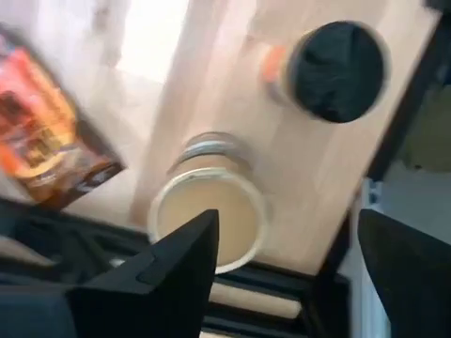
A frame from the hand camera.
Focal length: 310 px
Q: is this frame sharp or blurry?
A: It's blurry, with little fine detail visible.
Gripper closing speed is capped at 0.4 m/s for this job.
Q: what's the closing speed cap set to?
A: The gripper closing speed is capped at 0.4 m/s.
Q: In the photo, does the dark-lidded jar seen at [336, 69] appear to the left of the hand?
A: No
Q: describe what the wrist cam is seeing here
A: A blurry view of a pale wood-look surface with a shiny orange-red packet, a round container with a dark top and another with a beige top and pale rim, with dark gripper fingers in the foreground.
